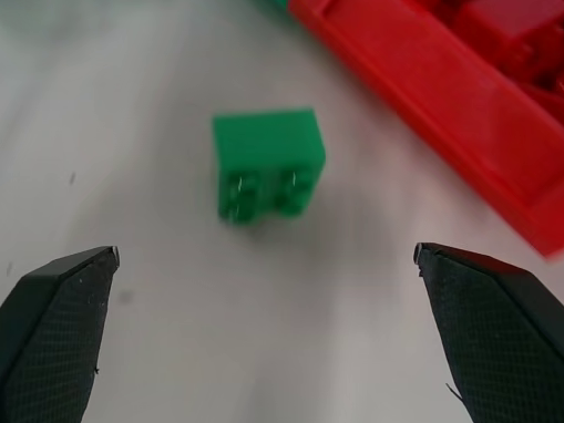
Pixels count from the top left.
Please verify whether the lens is less than 280 millimetres from the surface at (508, 6). Answer in JSON. -> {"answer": true}
Depth estimate for the surface at (553, 302), please. In mm, please. Answer in JSON. -> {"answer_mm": 72}
camera to the surface at (139, 186) distance pls
In mm, please. Answer in JSON. -> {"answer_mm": 142}
Distance of the surface at (377, 175) from the lens? In mm, please. Answer in JSON. -> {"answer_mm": 156}
Give me the depth of the surface at (238, 394). In mm, please. Answer in JSON. -> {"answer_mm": 117}
The surface at (326, 331) is less than 260 millimetres from camera, true? Answer in JSON. -> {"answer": true}
